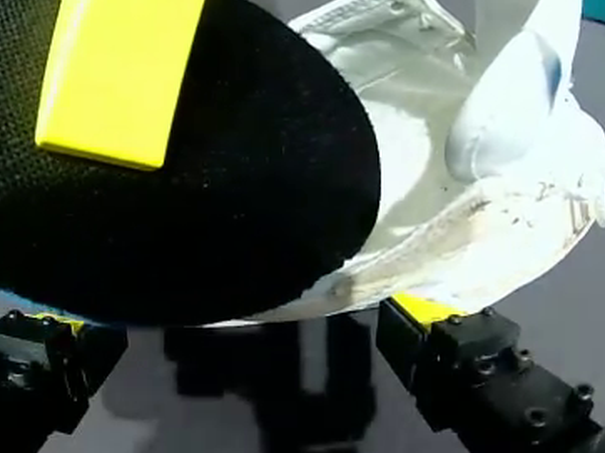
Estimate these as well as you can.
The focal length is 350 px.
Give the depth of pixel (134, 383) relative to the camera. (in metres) 0.158 m
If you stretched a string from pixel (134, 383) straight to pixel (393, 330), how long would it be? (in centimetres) 13.5 cm
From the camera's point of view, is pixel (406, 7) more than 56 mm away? Yes
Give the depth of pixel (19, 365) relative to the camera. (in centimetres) 5.4 cm
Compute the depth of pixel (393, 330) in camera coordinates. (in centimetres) 10.5 cm
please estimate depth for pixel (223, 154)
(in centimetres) 6.1 cm
